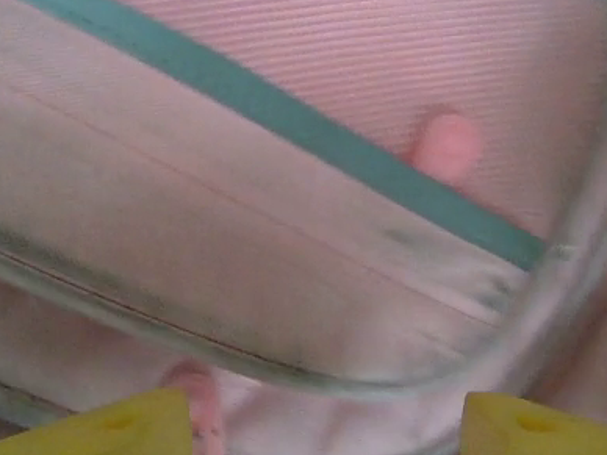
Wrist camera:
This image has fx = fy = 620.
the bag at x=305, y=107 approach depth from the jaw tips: 6.6cm
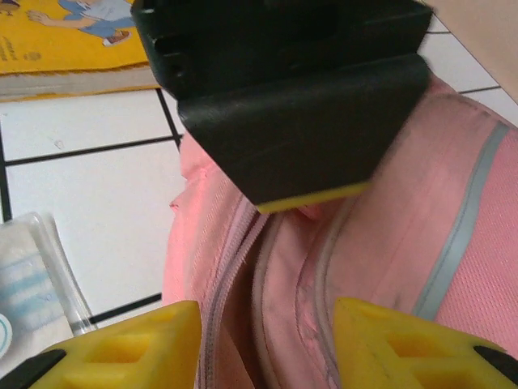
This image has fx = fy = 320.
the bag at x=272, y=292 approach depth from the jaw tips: 4.0cm
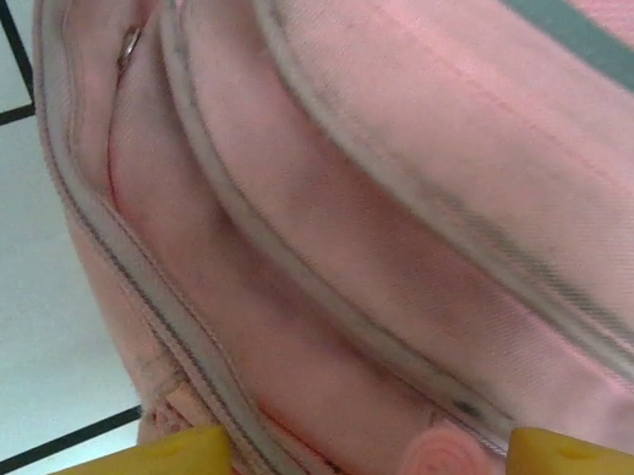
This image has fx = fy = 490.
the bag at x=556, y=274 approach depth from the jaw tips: 2.0cm
